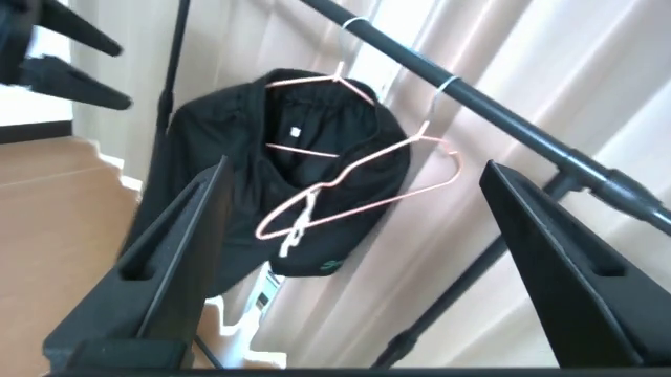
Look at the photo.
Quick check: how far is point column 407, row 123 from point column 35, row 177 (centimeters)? 165.2 centimeters
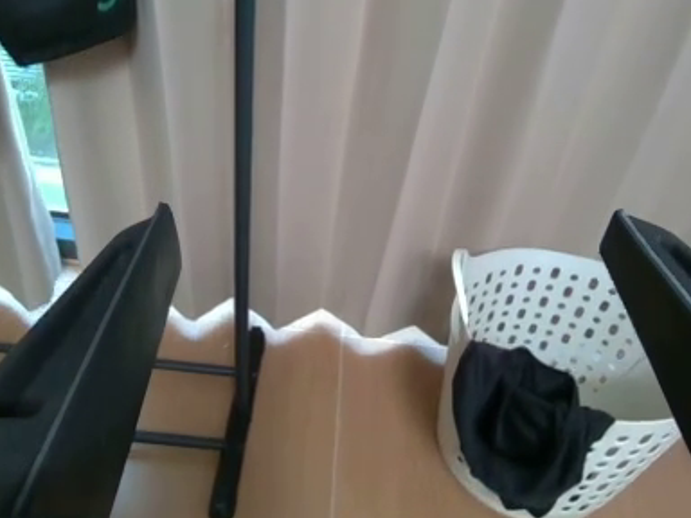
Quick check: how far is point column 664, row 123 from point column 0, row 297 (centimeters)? 131.6 centimeters
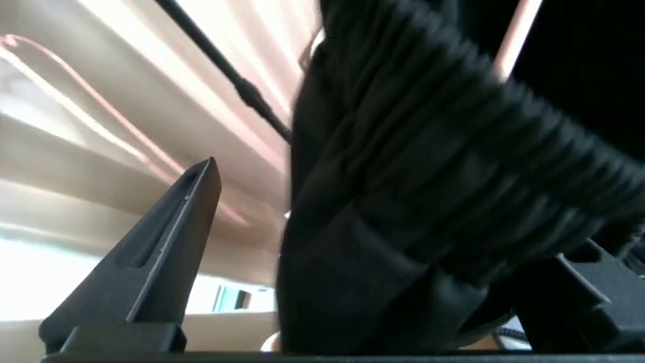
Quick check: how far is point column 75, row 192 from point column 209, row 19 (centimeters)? 48.4 centimeters
